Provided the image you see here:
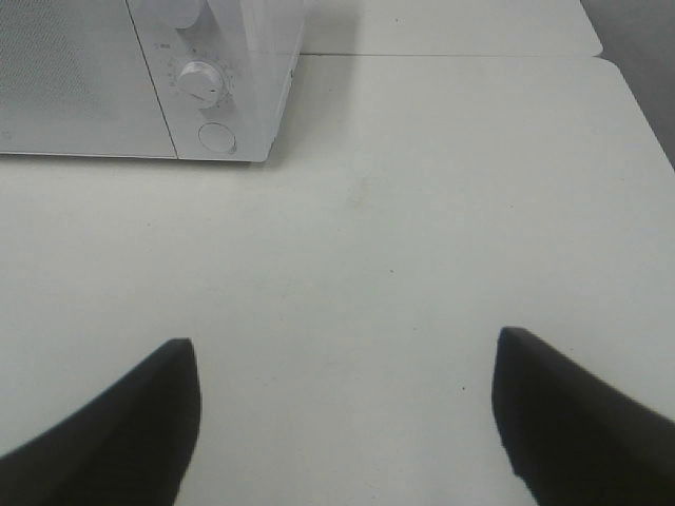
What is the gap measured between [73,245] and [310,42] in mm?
410

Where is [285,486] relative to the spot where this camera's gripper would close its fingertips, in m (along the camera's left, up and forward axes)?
(0.034, -0.132, 0.221)

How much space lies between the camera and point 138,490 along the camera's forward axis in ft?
0.287

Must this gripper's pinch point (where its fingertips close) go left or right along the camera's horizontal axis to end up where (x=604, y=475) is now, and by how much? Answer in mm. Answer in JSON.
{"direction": "right", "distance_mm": 38}

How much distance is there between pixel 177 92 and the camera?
0.473 metres

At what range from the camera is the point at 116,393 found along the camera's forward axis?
0.093m

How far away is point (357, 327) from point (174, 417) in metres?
0.323

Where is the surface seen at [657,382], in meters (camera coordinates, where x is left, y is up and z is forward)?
(-0.237, -0.111, 0.395)

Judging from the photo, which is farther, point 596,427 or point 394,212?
point 394,212

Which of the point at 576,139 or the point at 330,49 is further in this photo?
the point at 330,49

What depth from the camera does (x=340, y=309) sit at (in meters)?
0.431

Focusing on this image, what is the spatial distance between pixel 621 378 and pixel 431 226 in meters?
0.195

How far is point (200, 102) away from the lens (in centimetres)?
46.0

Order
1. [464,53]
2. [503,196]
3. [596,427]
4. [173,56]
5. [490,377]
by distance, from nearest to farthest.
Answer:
1. [596,427]
2. [490,377]
3. [173,56]
4. [503,196]
5. [464,53]

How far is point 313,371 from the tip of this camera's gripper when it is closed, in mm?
284

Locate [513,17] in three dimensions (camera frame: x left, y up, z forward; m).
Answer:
(-0.250, 0.309, 0.762)

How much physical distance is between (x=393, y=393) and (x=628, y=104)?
47.6 cm

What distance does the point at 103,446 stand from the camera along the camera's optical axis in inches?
2.99

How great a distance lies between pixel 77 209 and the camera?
1.651 feet

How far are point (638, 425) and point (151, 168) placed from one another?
0.531 metres

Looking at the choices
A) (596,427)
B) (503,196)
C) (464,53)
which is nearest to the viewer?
(596,427)

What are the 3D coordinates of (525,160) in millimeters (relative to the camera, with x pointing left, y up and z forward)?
(-198, 77, 560)

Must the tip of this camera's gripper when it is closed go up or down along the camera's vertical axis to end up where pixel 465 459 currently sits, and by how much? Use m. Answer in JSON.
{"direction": "down", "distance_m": 0.118}

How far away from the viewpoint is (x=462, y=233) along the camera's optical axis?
0.489 meters

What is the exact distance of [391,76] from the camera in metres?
0.663

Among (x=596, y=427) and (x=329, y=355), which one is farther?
(x=329, y=355)

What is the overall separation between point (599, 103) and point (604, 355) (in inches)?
13.87
